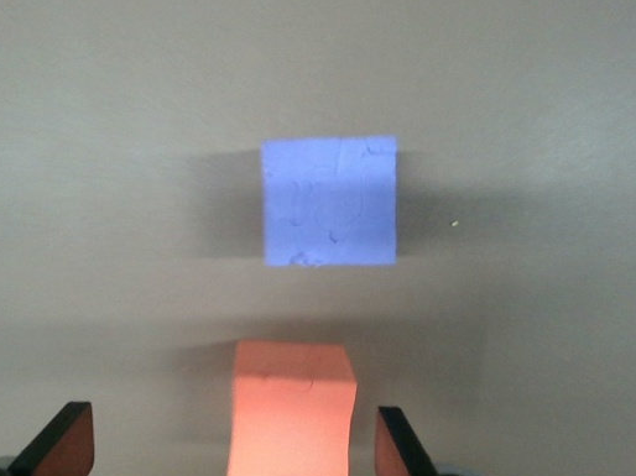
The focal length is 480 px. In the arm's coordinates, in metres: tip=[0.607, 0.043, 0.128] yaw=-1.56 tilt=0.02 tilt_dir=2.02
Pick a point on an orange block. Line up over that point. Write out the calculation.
Orange block: pixel (295, 388)
Spot straight below the gripper: (252, 332)
Offset right in the picture: about 0.024 m
Offset up in the picture: about -0.013 m
Picture right, in the arm's axes = (cos(yaw), sin(yaw)) = (cos(-1.56), sin(-1.56)) = (0.011, -1.000)
Picture up, in the arm's axes = (-sin(yaw), cos(yaw)) = (1.000, 0.011)
Move = offset right * picture right + offset up * picture up = 0.024 * (0.011, -1.000) + (-0.013) * (1.000, 0.011) = (-0.013, -0.024) m
Goal = tip + move = (0.607, 0.043) + (-0.013, -0.024) = (0.594, 0.019) m
Length of the move = sqrt((-0.013)^2 + (-0.024)^2) = 0.027 m
Lined up to begin with (within 0.02 m)? 0.027 >= 0.02, so no
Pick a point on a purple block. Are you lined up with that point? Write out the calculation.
Purple block: pixel (328, 187)
Spot straight below the gripper: (252, 332)
Offset right in the picture: about 0.040 m
Offset up in the picture: about 0.085 m
Picture right, in the arm's axes = (cos(yaw), sin(yaw)) = (cos(-1.56), sin(-1.56)) = (0.011, -1.000)
Picture up, in the arm's axes = (-sin(yaw), cos(yaw)) = (1.000, 0.011)
Move = offset right * picture right + offset up * picture up = 0.040 * (0.011, -1.000) + 0.085 * (1.000, 0.011) = (0.085, -0.039) m
Goal = tip + move = (0.607, 0.043) + (0.085, -0.039) = (0.692, 0.004) m
Length of the move = sqrt(0.085^2 + (-0.039)^2) = 0.094 m
Lined up (within 0.02 m)? 0.094 >= 0.02, so no
